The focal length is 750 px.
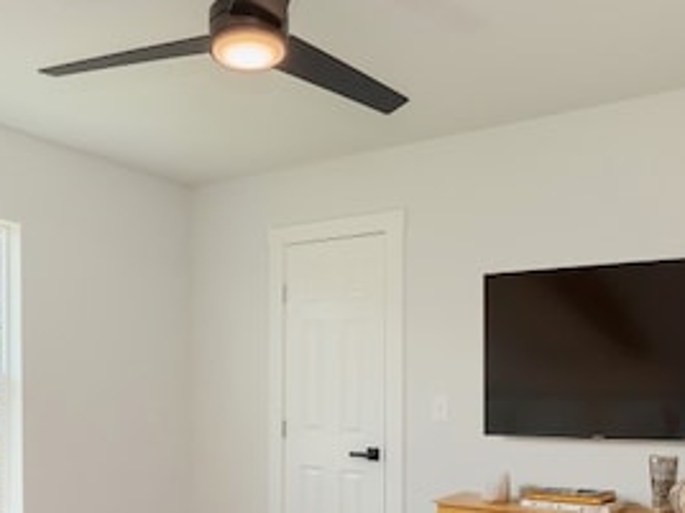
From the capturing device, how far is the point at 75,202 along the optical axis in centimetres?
398

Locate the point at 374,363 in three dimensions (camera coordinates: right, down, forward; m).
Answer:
(0.16, 0.59, 4.00)

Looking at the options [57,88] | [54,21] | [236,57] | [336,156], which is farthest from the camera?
[336,156]

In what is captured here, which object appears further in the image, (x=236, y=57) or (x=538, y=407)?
(x=538, y=407)

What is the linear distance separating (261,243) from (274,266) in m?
0.18

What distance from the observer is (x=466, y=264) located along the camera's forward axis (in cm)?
381

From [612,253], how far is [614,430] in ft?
2.53

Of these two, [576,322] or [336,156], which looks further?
[336,156]

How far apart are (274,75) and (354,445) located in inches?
78.1

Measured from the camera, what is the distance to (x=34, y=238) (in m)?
3.72

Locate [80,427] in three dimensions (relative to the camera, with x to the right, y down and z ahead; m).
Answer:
(-1.41, 0.92, 3.82)

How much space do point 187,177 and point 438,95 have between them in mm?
1800

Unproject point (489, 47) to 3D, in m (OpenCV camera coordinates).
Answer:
(0.51, -0.73, 2.94)

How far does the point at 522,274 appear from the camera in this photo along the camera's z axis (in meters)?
3.60

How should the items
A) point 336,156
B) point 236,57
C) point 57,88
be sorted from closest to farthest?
point 236,57 < point 57,88 < point 336,156

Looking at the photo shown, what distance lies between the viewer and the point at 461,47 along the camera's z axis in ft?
9.61

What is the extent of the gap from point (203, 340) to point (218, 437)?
62cm

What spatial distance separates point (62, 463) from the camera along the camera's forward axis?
12.1 feet

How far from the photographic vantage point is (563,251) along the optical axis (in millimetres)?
3572

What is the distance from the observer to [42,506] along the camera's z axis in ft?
11.6

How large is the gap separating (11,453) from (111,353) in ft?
2.62

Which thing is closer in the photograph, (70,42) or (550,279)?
(70,42)

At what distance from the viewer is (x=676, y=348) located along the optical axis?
3.21m
